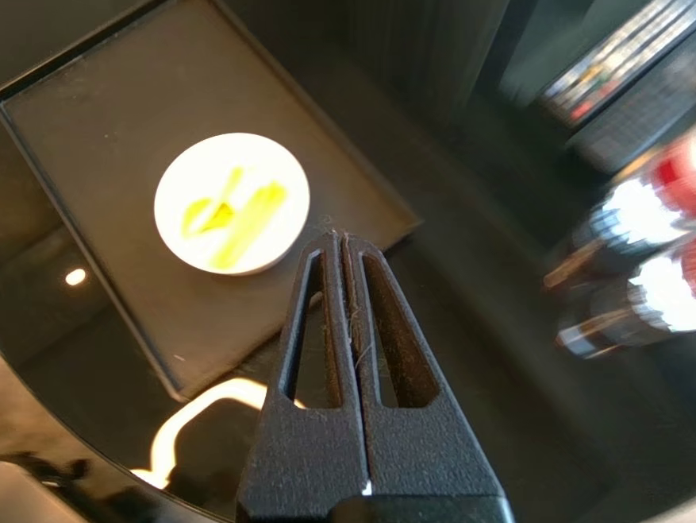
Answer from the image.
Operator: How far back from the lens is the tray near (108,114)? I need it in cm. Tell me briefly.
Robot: Its depth is about 48.2 centimeters.
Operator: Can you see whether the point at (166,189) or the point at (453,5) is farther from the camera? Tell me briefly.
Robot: The point at (453,5) is deeper.
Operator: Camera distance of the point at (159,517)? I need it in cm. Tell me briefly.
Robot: About 76.9 centimeters.
